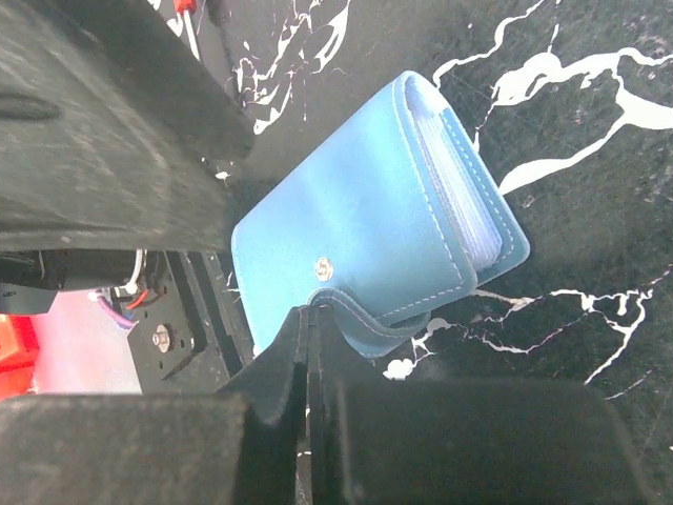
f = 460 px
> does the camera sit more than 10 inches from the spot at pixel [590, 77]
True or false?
False
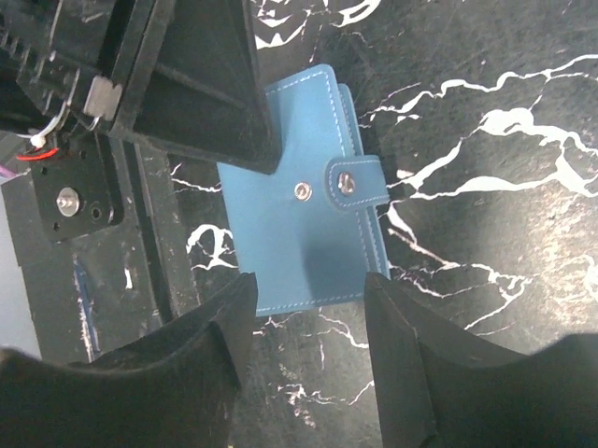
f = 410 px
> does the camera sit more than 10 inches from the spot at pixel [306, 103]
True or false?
False
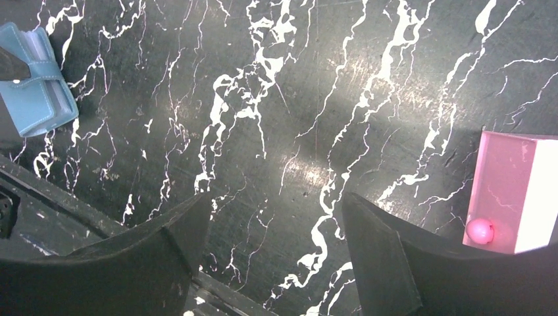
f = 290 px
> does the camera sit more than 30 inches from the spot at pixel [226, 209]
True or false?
False
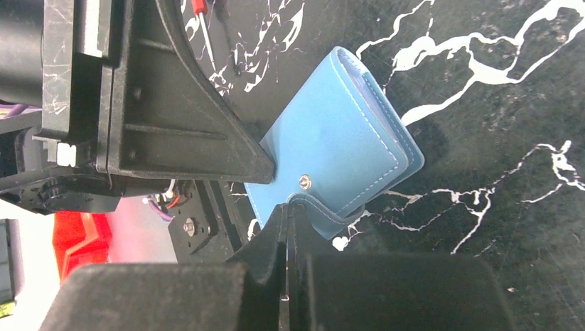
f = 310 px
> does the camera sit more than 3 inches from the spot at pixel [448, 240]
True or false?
True
